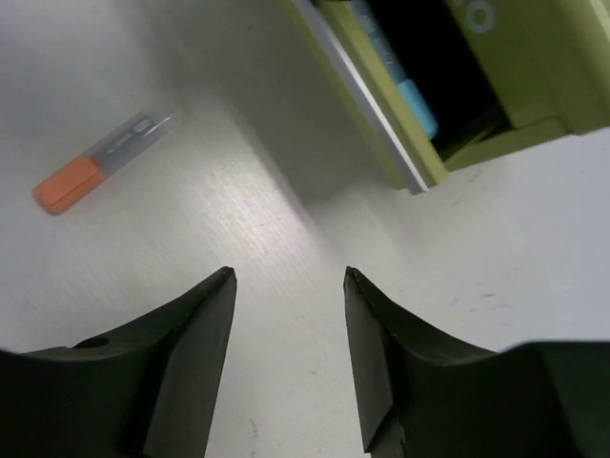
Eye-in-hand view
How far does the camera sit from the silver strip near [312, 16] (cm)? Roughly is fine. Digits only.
20
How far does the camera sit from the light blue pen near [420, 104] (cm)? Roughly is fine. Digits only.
26
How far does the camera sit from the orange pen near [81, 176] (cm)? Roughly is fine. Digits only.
27
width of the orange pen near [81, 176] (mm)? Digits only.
25
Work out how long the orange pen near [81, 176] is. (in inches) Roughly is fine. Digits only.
5
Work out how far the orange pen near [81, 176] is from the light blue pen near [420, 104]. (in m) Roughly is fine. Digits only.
0.25
